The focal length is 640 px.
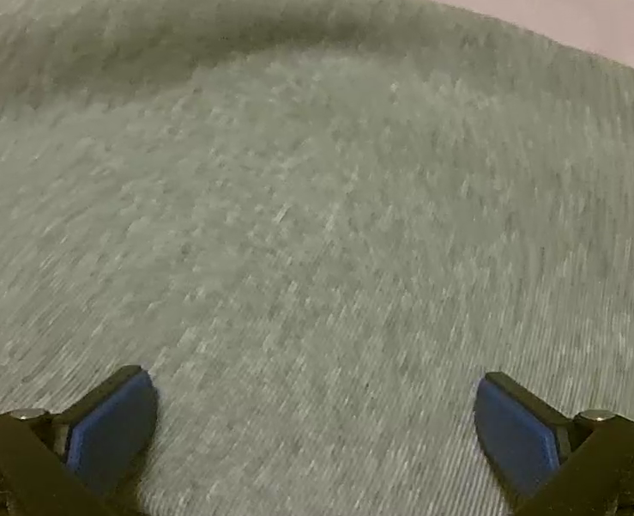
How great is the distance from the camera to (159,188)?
20.2 centimetres

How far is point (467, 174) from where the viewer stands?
0.702 ft

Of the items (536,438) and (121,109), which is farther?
(121,109)

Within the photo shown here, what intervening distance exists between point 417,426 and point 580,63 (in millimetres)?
186

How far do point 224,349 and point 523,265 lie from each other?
9.4cm

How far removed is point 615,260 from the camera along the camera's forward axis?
0.637 ft

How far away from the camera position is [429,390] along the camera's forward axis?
0.516 ft

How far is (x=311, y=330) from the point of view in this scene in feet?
0.55

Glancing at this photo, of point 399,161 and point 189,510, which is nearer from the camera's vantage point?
point 189,510

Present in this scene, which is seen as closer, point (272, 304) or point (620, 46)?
point (272, 304)

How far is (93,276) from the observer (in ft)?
0.58

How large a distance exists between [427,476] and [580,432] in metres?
0.05

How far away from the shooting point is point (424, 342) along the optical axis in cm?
16.8

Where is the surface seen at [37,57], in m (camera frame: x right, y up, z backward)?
(-0.112, 0.078, -0.229)

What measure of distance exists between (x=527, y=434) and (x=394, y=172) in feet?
0.39

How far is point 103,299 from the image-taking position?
172mm

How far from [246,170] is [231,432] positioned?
0.10 m

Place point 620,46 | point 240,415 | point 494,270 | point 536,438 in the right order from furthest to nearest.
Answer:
1. point 620,46
2. point 494,270
3. point 240,415
4. point 536,438

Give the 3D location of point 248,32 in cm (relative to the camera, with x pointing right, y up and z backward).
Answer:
(-2.7, 8.9, -24.3)

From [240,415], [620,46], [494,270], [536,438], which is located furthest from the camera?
[620,46]

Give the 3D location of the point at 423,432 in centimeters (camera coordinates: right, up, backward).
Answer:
(2.5, -4.2, -14.8)

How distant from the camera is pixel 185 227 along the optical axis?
19.2 cm

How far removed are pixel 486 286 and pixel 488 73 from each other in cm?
10.9
